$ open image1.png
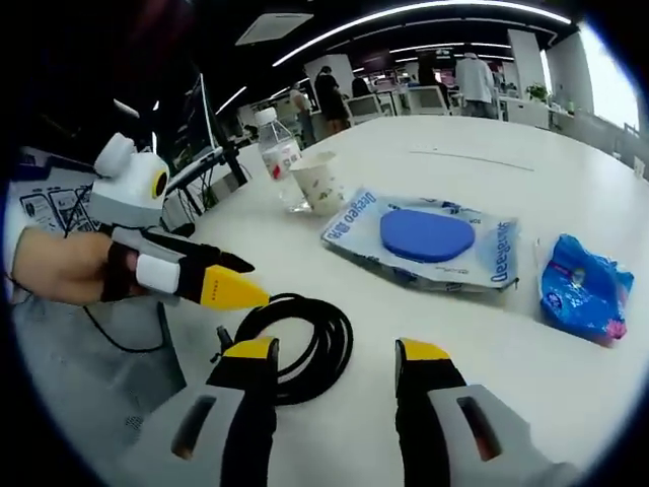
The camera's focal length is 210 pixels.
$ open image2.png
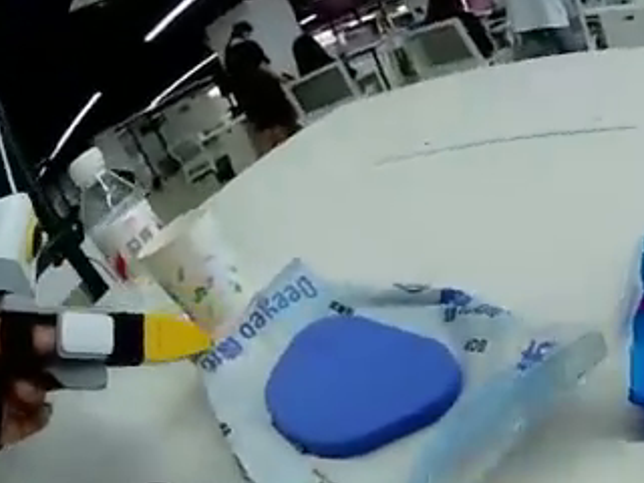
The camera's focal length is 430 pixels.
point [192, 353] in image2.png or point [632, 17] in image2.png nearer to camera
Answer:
point [192, 353] in image2.png
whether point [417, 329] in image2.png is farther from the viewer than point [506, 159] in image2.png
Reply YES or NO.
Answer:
NO
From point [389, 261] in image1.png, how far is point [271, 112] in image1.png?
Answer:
~271 millimeters
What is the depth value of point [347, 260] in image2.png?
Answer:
~318 millimeters
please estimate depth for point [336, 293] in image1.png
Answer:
~198 millimeters
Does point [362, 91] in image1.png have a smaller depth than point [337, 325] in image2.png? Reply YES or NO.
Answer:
NO
